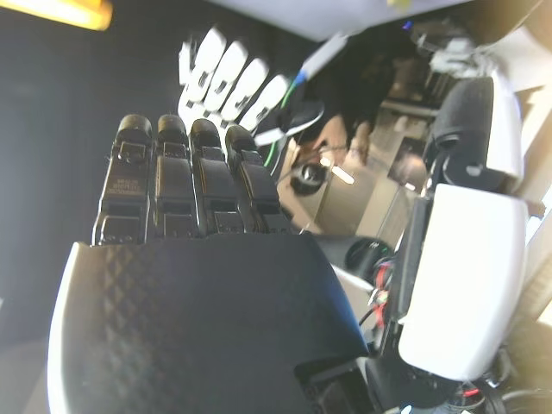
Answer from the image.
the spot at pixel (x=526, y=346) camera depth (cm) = 37
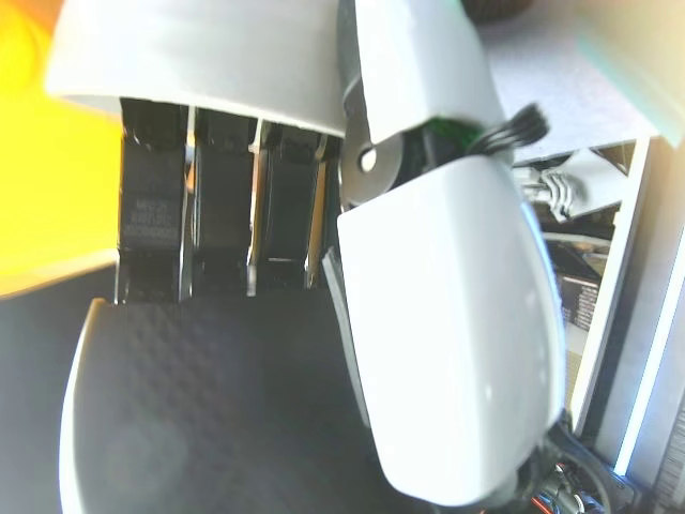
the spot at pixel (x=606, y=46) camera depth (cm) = 12
